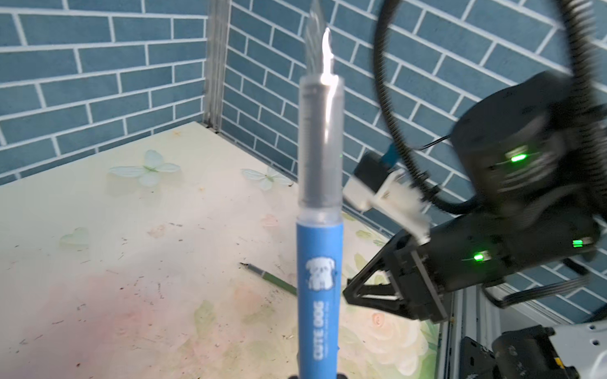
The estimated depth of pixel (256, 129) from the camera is 0.766 m.
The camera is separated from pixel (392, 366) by 0.388 m.
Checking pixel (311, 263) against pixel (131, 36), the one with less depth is pixel (311, 263).
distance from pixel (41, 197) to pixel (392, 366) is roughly 0.593 m
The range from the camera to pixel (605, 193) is 0.141 m.
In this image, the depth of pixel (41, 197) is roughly 0.449 m.
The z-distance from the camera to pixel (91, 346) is 0.313 m.
